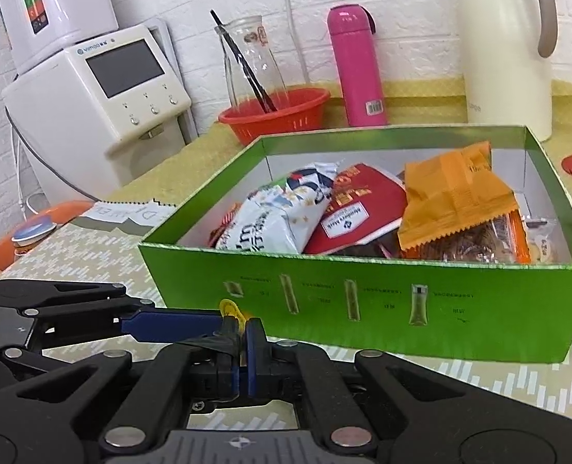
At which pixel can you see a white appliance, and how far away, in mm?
[95, 92], 610 mm

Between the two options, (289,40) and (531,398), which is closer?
(531,398)

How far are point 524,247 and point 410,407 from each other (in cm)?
16.3

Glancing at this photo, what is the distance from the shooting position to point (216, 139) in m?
0.71

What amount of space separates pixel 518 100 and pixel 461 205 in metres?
0.34

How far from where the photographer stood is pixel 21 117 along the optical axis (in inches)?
29.90

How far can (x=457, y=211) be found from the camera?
0.628ft

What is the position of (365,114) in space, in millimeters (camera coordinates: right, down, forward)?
(124, -177, 558)

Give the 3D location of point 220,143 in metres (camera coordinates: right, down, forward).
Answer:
(-0.119, -0.163, 0.686)

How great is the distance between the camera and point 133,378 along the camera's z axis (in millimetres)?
84

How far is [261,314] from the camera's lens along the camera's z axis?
9.34 inches

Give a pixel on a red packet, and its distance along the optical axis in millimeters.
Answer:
(359, 216), 248 millimeters

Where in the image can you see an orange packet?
(451,200)

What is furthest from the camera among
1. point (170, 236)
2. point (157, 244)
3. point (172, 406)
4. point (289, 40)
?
point (289, 40)

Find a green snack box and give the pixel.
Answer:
[498,319]

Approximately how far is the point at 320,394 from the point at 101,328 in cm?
14.6

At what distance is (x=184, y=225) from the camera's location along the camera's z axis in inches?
11.66

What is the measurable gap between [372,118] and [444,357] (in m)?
0.44

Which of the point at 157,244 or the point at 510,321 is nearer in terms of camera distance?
the point at 510,321

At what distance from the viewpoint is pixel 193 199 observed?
12.14 inches

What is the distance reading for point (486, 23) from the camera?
38.5 centimetres
